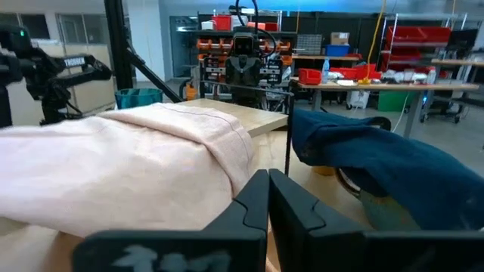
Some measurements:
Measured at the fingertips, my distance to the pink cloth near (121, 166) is 13.6 cm.
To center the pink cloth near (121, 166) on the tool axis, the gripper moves 10.7 cm to the left and 3.3 cm down.
